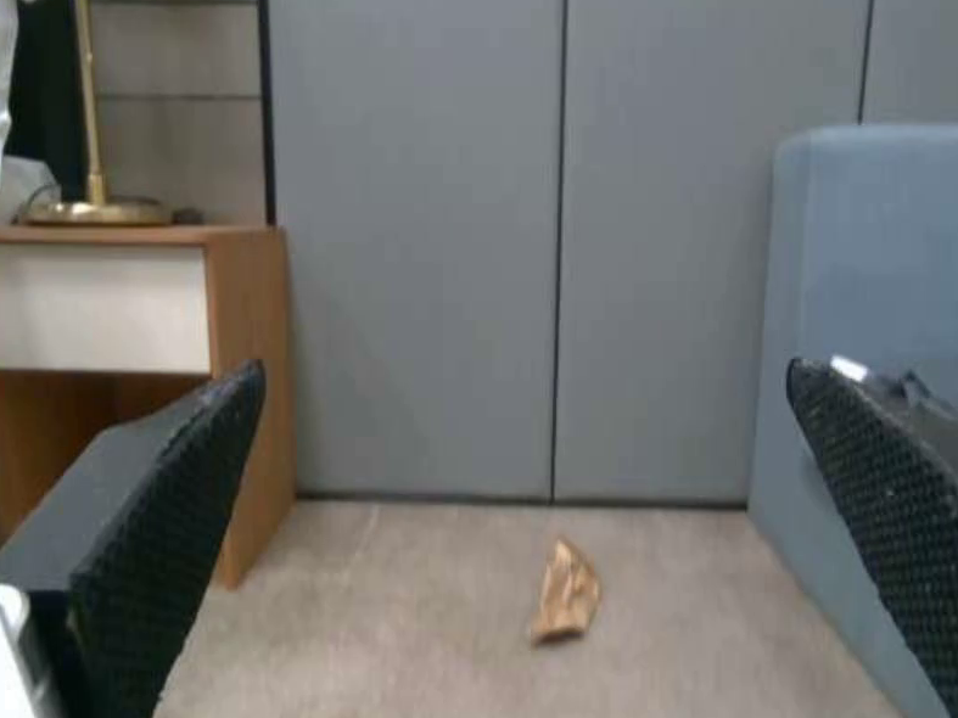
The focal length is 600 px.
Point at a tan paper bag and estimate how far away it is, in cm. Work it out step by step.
Pixel: (567, 593)
Endpoints: (540, 589), (599, 604)
Span in the image = sqrt((599 - 540)**2 + (604 - 589)**2) = 61 px
Physical span ~ 10.0 cm
Distance from the camera = focal length * physical span / span in the image = 600 * 10.0 / 61 = 98.4 cm
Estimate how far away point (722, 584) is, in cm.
98.7
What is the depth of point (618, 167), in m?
1.099
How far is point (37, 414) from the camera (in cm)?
100.6
